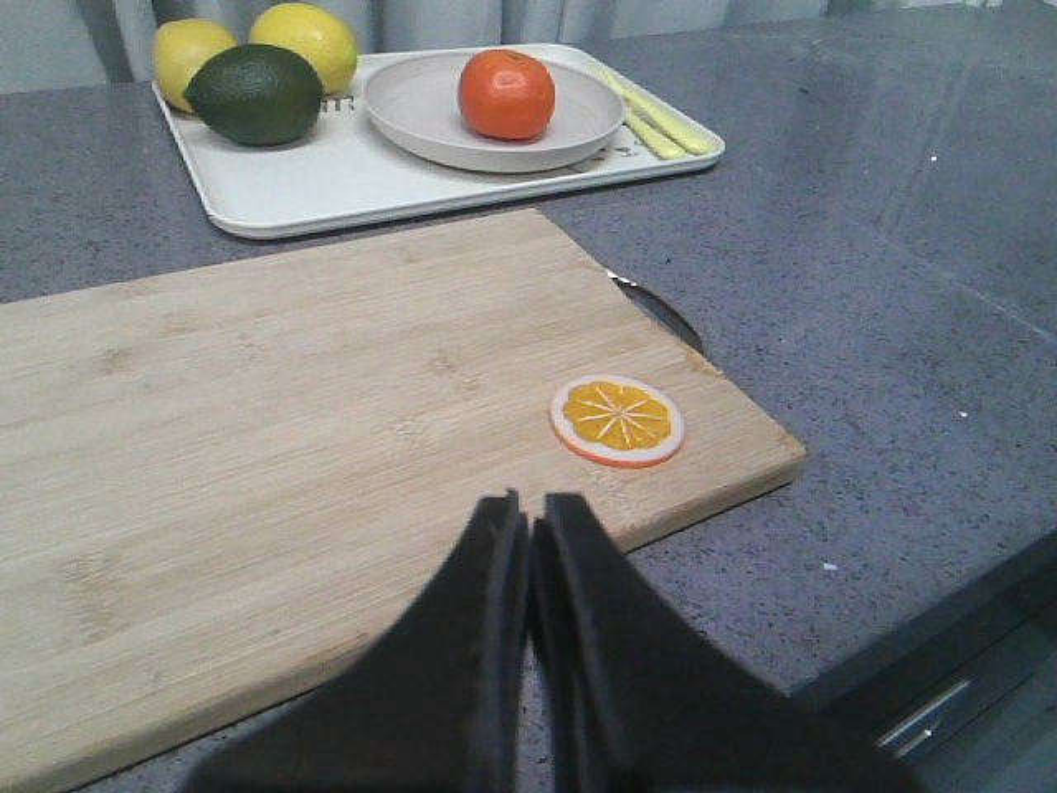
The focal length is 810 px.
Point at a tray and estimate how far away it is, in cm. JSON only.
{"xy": [342, 177], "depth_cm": 53.9}
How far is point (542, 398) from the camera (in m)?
0.360
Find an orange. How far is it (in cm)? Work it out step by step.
Position in the image: (504, 86)
Edges: (460, 86), (553, 102)
Size in the image = sqrt((553 - 460)**2 + (102 - 86)**2) = 94 px
True size ~ 6.7 cm
Depth = focal length * true size / size in the image = 810 * 6.7 / 94 = 57.7 cm
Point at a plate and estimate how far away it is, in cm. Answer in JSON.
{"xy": [413, 94], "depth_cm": 66.6}
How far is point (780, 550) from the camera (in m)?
0.322
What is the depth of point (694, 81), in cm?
76.7
